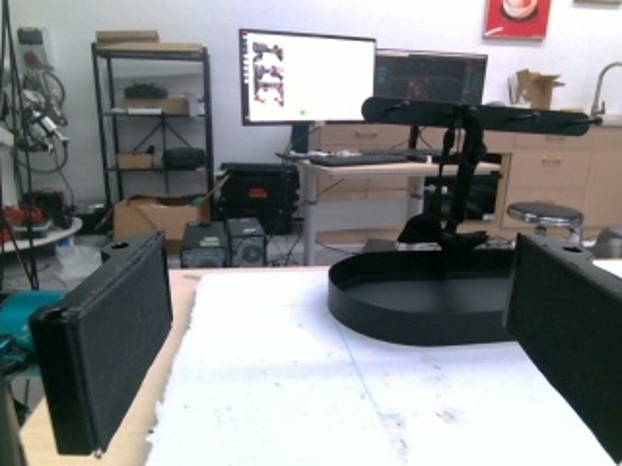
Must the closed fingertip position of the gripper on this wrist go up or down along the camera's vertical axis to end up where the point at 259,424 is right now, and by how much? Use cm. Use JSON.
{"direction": "down", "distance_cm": 10.8}

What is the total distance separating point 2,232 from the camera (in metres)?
2.217

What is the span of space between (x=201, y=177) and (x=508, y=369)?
3.018 meters

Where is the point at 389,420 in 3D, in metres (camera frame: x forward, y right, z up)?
(0.260, 0.048, -0.115)

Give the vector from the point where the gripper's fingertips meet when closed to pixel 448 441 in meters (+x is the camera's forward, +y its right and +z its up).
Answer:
(0.131, 0.073, -0.113)

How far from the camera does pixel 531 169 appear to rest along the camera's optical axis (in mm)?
2876

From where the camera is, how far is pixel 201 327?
367 millimetres

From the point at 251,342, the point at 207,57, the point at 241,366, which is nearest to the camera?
the point at 241,366

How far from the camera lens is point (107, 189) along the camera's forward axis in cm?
277.5

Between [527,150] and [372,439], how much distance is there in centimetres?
301.6

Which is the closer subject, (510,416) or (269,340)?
(510,416)

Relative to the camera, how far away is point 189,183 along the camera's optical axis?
3136 millimetres

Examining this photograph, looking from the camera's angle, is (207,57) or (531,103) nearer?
(207,57)

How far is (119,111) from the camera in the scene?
2.706 metres

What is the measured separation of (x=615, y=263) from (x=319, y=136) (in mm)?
2180

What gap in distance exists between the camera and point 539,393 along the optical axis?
29.3 cm

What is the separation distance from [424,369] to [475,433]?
67 mm

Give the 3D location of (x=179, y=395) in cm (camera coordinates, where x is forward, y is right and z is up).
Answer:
(27.7, -8.8, -10.8)

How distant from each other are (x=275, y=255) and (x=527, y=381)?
2339 mm

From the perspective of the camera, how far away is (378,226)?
6.918 ft

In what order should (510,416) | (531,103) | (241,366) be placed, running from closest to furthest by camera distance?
(510,416) < (241,366) < (531,103)

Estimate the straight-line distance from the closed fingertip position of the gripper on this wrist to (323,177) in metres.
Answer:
2.690

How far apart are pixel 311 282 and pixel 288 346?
138 mm

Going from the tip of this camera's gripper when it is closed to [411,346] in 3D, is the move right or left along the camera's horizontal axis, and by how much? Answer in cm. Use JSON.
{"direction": "right", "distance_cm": 7.6}

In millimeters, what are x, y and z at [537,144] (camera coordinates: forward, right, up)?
(2838, 1495, 586)

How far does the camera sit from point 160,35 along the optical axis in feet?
9.293
